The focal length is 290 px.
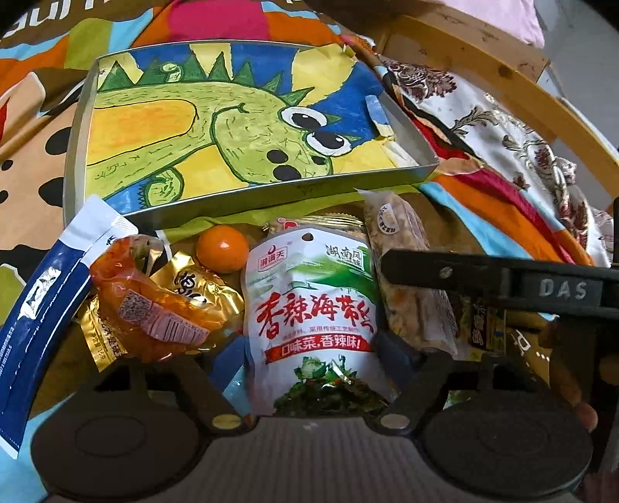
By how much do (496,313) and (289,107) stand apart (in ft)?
0.944

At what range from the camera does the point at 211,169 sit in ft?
0.716

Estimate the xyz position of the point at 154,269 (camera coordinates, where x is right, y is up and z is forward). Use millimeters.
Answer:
(-99, 0, 162)

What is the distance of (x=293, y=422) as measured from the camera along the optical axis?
0.060 metres

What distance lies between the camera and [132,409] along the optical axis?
5.6 centimetres

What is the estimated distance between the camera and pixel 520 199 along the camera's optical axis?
0.242 metres

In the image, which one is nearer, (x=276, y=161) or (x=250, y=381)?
(x=250, y=381)

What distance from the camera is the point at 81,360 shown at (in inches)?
4.63

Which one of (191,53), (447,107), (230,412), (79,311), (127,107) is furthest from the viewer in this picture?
(447,107)

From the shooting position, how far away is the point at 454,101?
0.343 meters

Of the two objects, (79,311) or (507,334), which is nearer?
(79,311)

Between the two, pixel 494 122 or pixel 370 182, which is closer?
pixel 370 182

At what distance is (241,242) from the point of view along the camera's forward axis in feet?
0.567

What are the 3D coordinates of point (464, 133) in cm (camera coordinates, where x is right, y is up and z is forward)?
(21.5, 19.2, 33.2)

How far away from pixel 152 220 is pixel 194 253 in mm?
36

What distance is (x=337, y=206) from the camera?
0.758ft

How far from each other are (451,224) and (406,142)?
121mm

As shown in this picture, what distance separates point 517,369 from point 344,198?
0.194 m

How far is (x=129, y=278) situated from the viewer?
10.5 cm

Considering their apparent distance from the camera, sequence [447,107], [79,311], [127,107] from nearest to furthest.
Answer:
1. [79,311]
2. [127,107]
3. [447,107]

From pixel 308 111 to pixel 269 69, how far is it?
3.73 inches

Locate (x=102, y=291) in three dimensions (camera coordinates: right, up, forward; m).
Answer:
(-0.092, -0.010, 0.101)

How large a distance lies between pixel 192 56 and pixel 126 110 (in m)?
0.112
